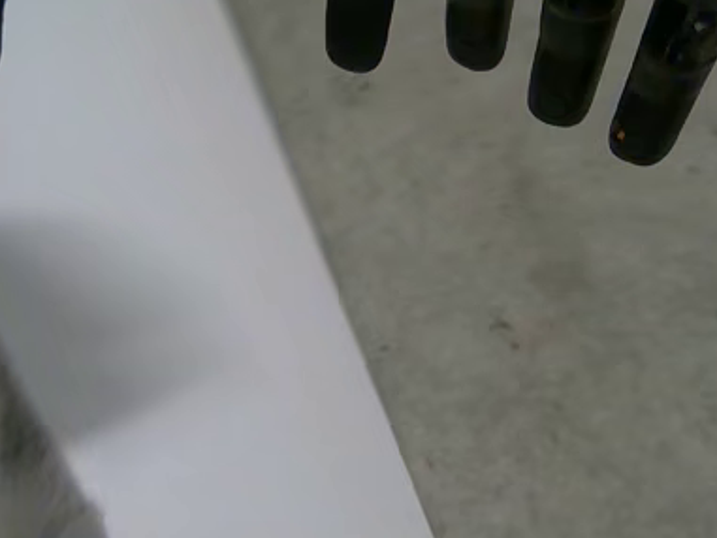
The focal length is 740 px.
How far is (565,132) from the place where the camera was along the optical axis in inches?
20.65

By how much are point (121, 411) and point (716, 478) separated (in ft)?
1.394

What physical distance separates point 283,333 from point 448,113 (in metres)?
0.213

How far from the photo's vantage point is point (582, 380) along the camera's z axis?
53.2 centimetres

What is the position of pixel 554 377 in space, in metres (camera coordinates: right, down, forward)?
(0.141, 0.079, 0.537)

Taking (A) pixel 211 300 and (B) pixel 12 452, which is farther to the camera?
(A) pixel 211 300

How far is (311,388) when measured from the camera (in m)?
0.449

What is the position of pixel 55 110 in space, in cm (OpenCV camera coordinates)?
(-12.5, -6.5, 30.7)

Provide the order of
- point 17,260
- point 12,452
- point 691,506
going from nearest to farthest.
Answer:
point 12,452, point 17,260, point 691,506

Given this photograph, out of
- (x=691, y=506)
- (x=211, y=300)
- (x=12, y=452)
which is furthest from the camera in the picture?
(x=691, y=506)

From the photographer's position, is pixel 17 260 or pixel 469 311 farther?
pixel 469 311

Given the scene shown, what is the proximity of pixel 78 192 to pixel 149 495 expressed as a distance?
124 mm

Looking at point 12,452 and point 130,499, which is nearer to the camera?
point 12,452

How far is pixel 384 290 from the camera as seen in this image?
567 mm

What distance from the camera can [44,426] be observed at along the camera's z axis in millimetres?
231

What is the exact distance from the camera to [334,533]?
1.305ft

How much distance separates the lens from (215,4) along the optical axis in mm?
566

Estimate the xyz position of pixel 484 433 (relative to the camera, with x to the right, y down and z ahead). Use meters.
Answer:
(0.095, 0.124, 0.553)

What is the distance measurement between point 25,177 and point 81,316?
5.5 cm

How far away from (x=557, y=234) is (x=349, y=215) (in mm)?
154

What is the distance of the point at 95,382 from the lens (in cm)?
26.2

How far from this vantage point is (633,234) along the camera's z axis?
517 mm

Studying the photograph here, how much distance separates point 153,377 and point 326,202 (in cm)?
29.9
